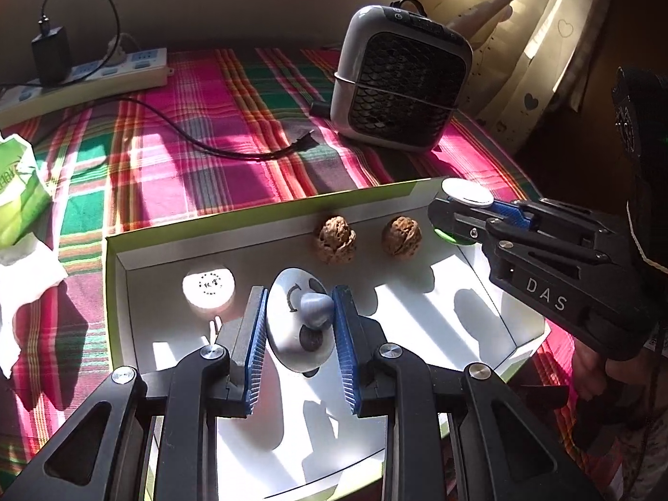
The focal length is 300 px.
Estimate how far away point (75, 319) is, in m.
0.131
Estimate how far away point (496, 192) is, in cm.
28.1
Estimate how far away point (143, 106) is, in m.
0.265
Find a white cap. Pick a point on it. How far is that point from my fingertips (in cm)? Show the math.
Where the fingertips would meet: at (298, 296), depth ≈ 13.1 cm
White cap: at (209, 292), depth ≈ 14.1 cm
Forward = object depth - fingertip depth = 14.1 - 13.1 = 1.0 cm
Right of the fingertips ≈ -4.5 cm
Down from the fingertips ≈ 0.2 cm
Total distance = √(forward² + right² + down²) = √(1.0² + (-4.5)² + 0.2²) = 4.6 cm
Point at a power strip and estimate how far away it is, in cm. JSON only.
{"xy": [145, 68], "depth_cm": 27.7}
